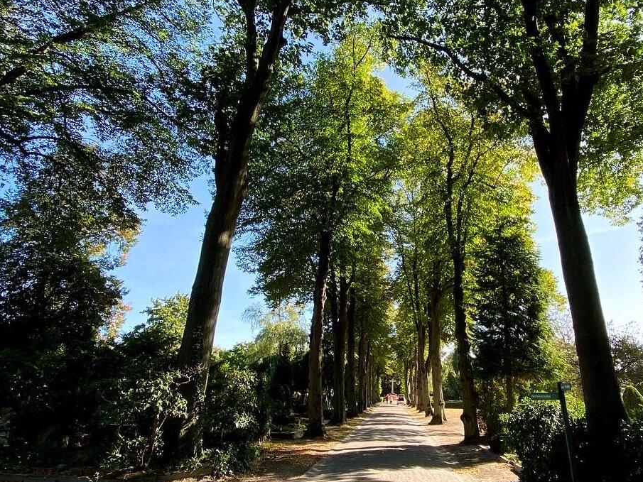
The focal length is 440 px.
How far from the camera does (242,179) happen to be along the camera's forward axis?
37.1 ft

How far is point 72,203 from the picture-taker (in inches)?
652

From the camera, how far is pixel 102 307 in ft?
48.4

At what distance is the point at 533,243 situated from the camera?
20.6 m

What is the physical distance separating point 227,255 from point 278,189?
316 inches

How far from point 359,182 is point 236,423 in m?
11.1

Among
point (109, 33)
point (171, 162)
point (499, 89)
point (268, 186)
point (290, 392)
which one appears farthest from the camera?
point (290, 392)

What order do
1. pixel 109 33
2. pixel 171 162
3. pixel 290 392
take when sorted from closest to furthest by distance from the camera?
pixel 109 33 → pixel 171 162 → pixel 290 392

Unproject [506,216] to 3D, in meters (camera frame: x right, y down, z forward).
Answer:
(8.42, -1.10, 18.94)

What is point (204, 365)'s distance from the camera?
32.4 feet

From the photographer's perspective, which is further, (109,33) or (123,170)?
(123,170)

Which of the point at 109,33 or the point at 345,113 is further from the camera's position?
the point at 345,113

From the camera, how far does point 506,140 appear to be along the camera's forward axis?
13.5m

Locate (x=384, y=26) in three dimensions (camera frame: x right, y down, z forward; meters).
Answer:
(1.83, -6.06, 12.13)

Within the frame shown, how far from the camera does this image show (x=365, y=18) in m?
12.9

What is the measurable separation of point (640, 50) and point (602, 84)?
0.99 metres

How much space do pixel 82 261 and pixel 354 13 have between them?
36.3ft

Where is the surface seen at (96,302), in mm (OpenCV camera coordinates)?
(-6730, 1867, 14659)

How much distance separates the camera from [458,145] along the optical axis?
17.9m

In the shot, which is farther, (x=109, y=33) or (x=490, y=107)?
(x=109, y=33)

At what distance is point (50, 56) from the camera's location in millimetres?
12578

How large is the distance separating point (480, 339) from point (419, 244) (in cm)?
668

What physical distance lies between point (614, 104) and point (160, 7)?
13365 millimetres
